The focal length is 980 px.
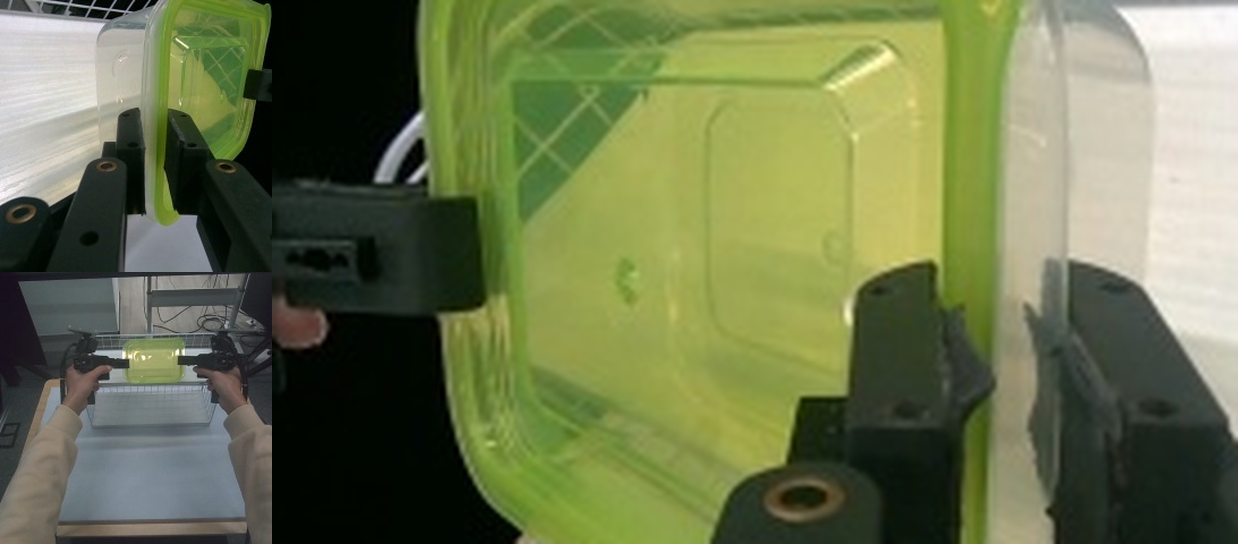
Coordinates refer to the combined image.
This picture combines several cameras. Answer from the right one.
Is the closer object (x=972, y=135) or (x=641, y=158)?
(x=972, y=135)

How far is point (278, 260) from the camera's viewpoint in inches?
9.29

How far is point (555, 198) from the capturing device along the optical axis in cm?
24.6

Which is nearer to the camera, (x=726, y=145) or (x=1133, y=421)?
(x=1133, y=421)

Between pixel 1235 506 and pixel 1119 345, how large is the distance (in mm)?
24

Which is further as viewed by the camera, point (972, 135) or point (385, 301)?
point (385, 301)

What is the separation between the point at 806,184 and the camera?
0.621ft

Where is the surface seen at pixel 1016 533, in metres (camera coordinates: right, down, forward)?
(0.027, 0.027, 0.095)

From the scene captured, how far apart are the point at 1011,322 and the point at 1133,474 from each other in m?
0.03

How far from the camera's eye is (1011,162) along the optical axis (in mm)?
91

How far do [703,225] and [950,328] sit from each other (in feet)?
0.41

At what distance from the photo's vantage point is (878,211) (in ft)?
0.58

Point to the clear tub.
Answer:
(1069,69)

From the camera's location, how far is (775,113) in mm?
194

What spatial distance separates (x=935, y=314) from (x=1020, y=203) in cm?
1.4

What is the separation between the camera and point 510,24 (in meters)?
0.24

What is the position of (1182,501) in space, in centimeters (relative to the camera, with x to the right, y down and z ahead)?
(3.2, 1.8, 7.0)

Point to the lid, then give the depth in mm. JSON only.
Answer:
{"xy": [703, 203], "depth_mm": 213}

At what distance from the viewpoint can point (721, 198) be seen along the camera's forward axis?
209 mm
